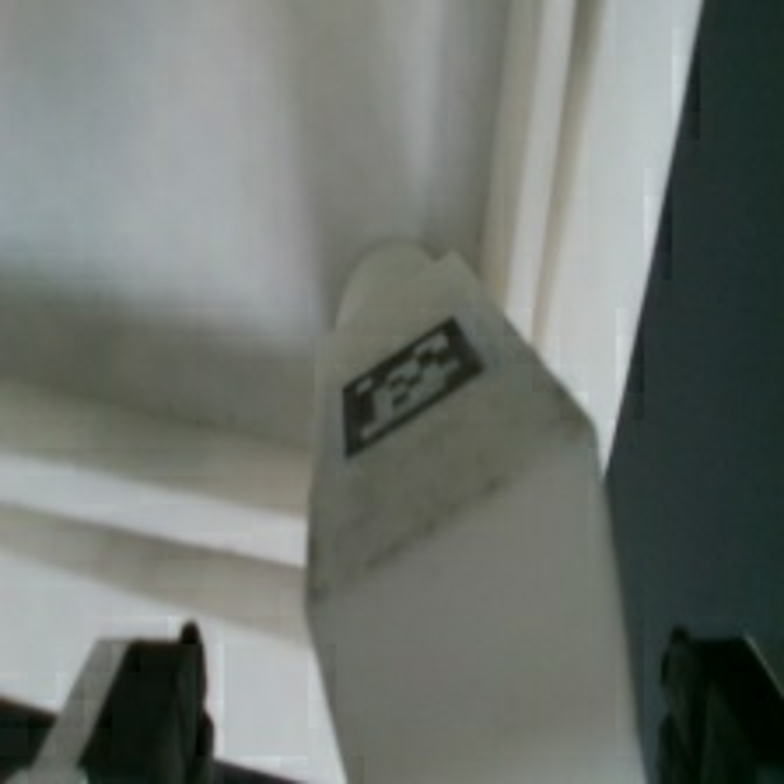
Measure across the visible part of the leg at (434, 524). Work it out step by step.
True size ~ 3.1 cm
Opposite edges: (308, 542), (603, 502)
Size in the image = sqrt((603 - 308)**2 + (542 - 502)**2) = 298 px
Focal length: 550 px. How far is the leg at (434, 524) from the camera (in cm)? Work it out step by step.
Distance = focal length * true size / size in the image = 550 * 3.1 / 298 = 5.7 cm
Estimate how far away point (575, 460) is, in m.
0.054
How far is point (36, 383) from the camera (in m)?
0.130
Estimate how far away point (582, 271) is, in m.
0.118
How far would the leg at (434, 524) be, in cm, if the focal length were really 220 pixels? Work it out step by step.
Distance = focal length * true size / size in the image = 220 * 3.1 / 298 = 2.3 cm
